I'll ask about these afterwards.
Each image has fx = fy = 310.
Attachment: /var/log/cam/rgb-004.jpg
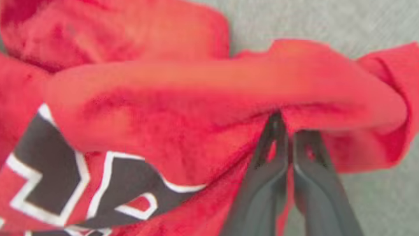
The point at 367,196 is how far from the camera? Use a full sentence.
Looking through the camera, the point at 367,196 is about 15.1 cm away.
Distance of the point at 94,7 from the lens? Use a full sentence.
Along the camera's viewing axis, the point at 94,7 is 17.3 cm out.
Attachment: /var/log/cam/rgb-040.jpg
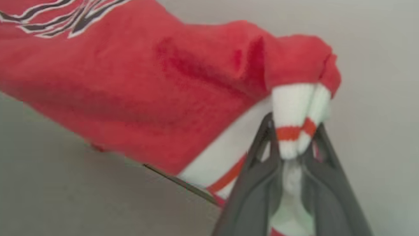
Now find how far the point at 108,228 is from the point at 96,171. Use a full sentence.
Measured point to point, the point at 96,171 and the point at 108,228 are 7.5 cm apart.
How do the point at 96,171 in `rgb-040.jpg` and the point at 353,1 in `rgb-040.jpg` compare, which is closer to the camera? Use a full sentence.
Checking the point at 96,171 in `rgb-040.jpg` against the point at 353,1 in `rgb-040.jpg`, the one with less depth is the point at 353,1 in `rgb-040.jpg`.
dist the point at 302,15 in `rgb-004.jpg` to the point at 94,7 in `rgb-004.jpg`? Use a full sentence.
The 3D distance between the point at 302,15 in `rgb-004.jpg` and the point at 94,7 in `rgb-004.jpg` comes to 10.8 cm.
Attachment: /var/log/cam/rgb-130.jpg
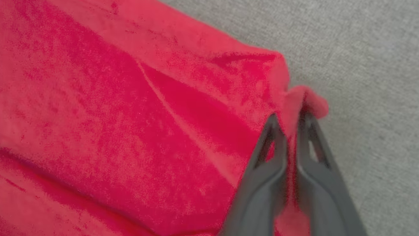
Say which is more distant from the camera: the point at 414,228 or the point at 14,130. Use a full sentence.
Between the point at 414,228 and the point at 14,130, the greater distance from the camera belongs to the point at 14,130.
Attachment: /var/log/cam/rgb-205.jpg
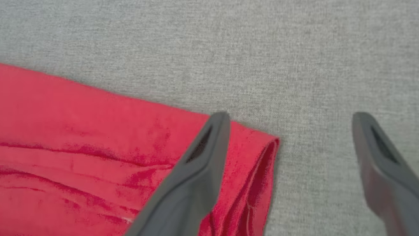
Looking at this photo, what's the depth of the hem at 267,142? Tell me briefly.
The hem at 267,142 is at a depth of 16.7 cm.
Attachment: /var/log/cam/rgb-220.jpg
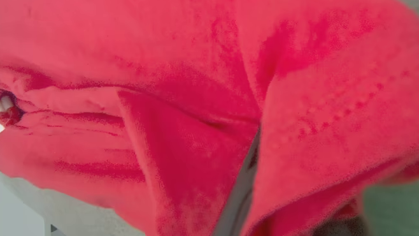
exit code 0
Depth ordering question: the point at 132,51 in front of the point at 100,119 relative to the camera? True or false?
true
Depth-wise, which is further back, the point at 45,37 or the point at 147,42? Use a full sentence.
Depth comparison of the point at 45,37 and the point at 147,42: the farther is the point at 45,37.
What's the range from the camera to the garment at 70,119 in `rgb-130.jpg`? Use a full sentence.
Seen from the camera, the garment at 70,119 in `rgb-130.jpg` lies at a depth of 19.1 cm.
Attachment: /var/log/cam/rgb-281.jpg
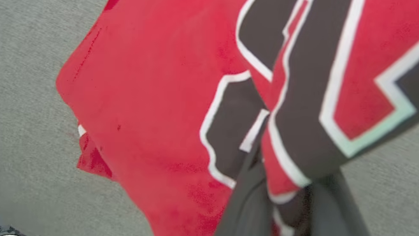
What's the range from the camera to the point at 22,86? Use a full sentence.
The distance between the lens and the point at 22,86 is 26.4 cm.
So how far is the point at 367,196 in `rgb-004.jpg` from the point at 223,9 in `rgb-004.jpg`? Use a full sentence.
As the crow flies, the point at 367,196 in `rgb-004.jpg` to the point at 223,9 in `rgb-004.jpg` is 12.5 cm.
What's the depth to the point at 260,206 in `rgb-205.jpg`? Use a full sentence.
From the lens, the point at 260,206 in `rgb-205.jpg` is about 16.8 cm away.
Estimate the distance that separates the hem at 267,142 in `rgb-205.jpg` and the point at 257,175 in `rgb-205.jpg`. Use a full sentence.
Measured in 3D, the distance from the hem at 267,142 in `rgb-205.jpg` to the point at 257,175 in `rgb-205.jpg` is 1.9 cm.
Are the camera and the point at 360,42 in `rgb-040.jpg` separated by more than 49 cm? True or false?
false
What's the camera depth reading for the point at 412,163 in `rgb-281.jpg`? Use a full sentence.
The photo places the point at 412,163 in `rgb-281.jpg` at a depth of 18.8 cm.
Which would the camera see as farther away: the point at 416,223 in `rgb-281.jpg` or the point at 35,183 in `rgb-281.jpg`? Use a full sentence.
Looking at the point at 416,223 in `rgb-281.jpg` and the point at 35,183 in `rgb-281.jpg`, the one further back is the point at 35,183 in `rgb-281.jpg`.
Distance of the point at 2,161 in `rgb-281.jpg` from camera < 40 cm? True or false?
true
